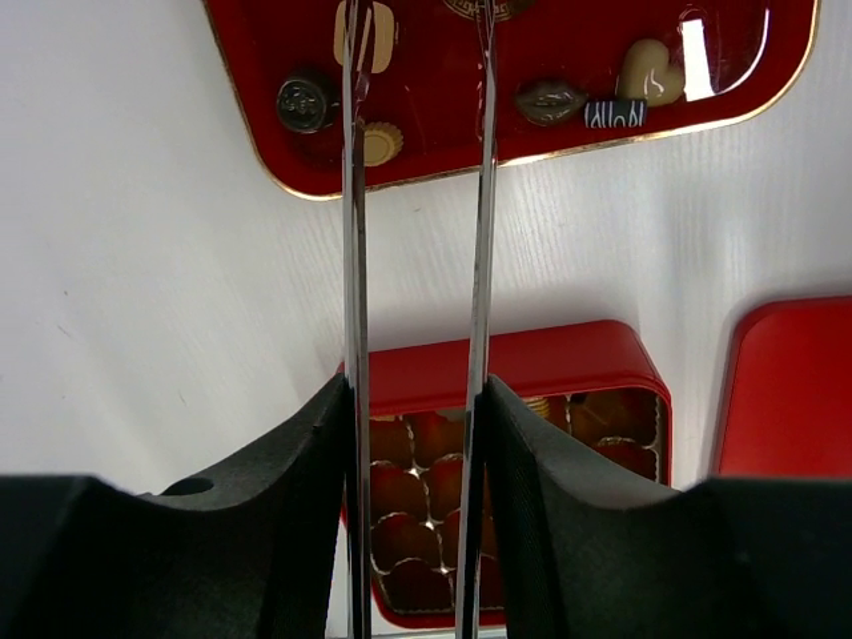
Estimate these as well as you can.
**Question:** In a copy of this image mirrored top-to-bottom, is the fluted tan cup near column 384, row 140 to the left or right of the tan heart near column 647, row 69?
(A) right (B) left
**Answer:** B

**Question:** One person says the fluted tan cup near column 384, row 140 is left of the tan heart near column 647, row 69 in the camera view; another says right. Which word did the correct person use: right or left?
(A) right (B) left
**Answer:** B

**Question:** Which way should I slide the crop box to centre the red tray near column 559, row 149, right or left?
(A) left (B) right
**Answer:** B

